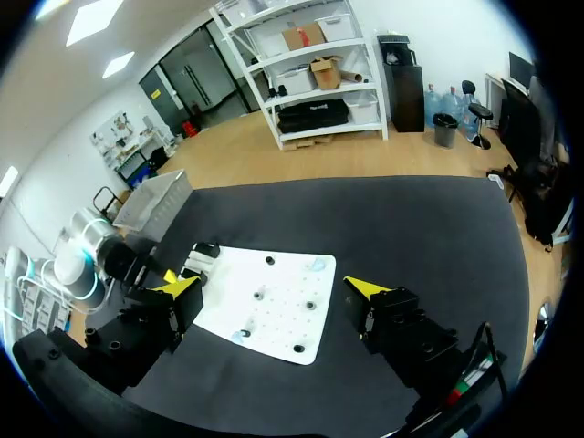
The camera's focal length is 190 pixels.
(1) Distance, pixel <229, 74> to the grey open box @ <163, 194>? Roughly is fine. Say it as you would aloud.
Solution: Twelve feet
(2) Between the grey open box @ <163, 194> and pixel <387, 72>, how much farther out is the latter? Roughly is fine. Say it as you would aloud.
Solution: Three feet
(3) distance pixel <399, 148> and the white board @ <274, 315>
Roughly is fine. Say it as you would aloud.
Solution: Six feet
